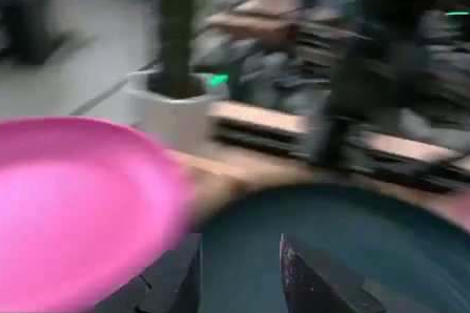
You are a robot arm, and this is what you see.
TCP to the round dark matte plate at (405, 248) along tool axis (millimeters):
88
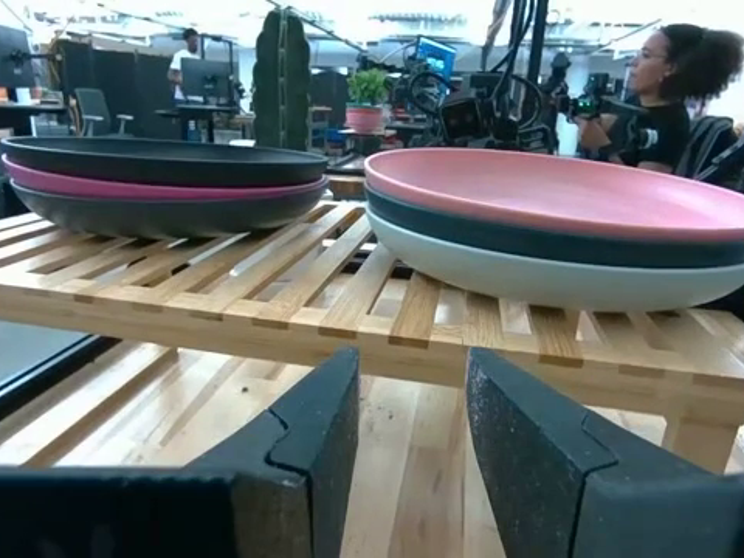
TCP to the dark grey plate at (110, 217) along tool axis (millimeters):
126
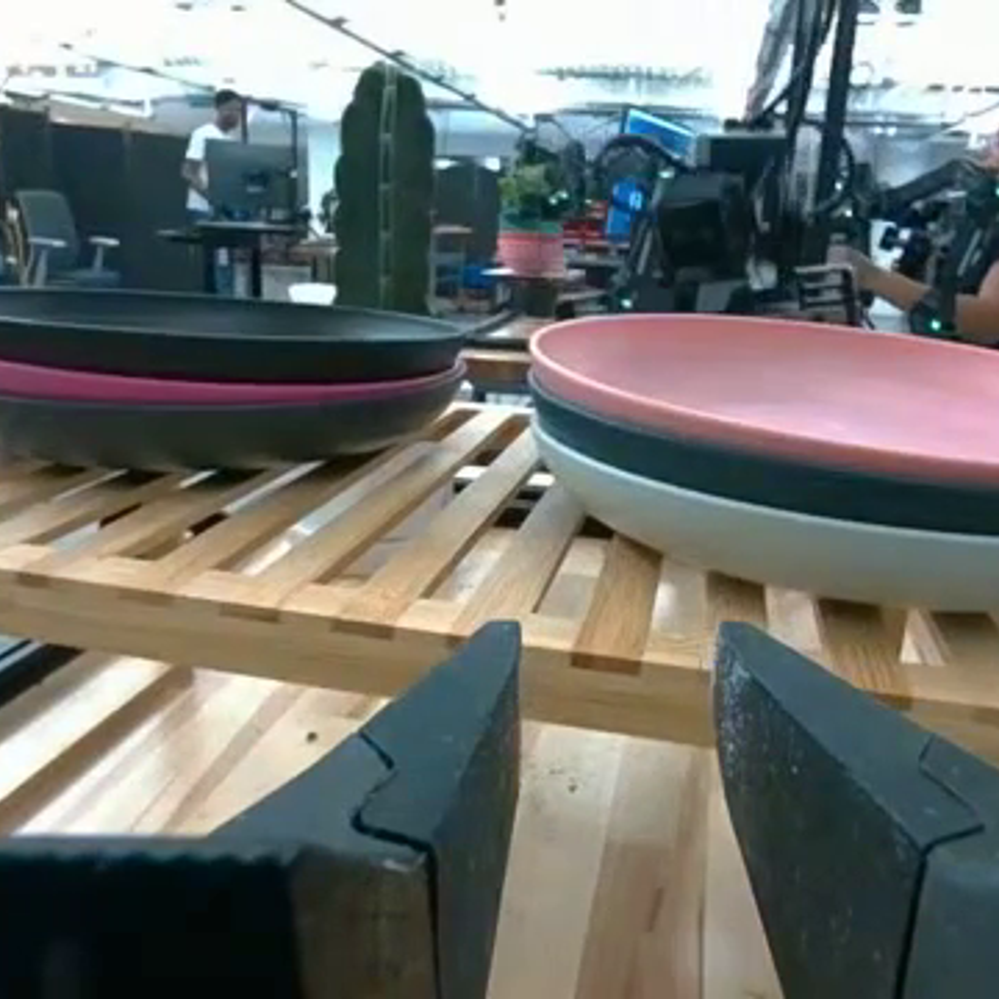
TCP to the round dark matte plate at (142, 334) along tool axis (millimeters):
132
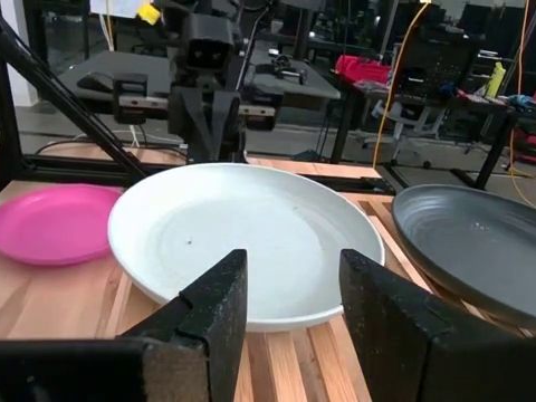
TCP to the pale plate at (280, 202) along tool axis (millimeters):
218
